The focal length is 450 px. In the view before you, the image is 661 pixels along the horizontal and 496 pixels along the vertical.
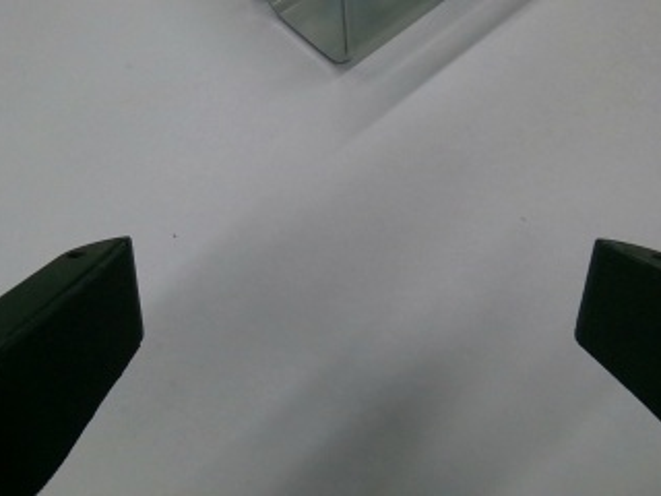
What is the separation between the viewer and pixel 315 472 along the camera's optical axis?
0.439 feet

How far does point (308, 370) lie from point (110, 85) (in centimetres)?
15.2

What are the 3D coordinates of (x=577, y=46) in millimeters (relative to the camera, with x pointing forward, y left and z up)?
(181, -100, 81)

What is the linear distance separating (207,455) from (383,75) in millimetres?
155

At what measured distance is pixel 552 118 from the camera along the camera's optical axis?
0.170 m

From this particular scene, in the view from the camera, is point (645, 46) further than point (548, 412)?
Yes

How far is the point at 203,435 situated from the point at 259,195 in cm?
8.5

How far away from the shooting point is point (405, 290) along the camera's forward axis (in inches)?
5.95

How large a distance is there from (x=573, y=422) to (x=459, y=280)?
5.3cm

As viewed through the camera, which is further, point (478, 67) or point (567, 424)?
point (478, 67)

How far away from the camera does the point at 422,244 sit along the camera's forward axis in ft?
0.513

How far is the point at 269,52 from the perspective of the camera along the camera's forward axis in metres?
0.194

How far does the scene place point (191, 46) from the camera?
20.0 centimetres

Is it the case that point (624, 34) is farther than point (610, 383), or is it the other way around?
point (624, 34)

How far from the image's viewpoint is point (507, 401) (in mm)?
136

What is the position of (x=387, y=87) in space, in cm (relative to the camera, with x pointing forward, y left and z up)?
(18.2, -2.3, 6.5)

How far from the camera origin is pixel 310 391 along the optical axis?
14.2 cm

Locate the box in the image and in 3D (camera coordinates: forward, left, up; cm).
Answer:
(343,25), at (15.9, -0.5, 7.9)
